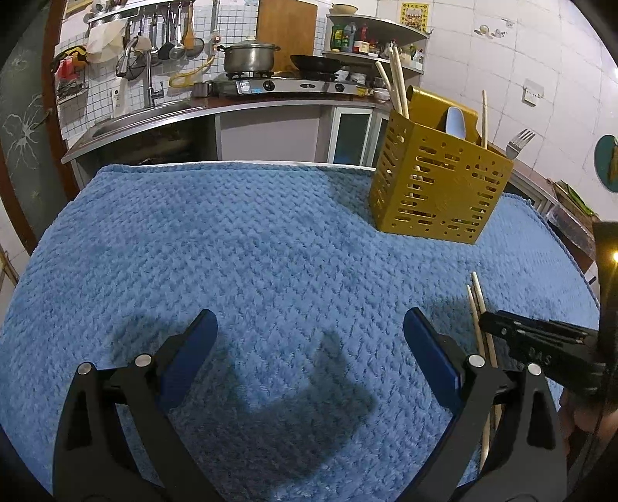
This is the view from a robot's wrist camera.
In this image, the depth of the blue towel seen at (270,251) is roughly 8.8 in.
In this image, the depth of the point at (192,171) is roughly 13.0 in.
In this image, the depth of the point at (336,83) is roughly 40.9 in.
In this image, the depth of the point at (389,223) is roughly 10.2 in.
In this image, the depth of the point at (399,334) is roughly 6.8 in.
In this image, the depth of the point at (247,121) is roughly 34.9 in.
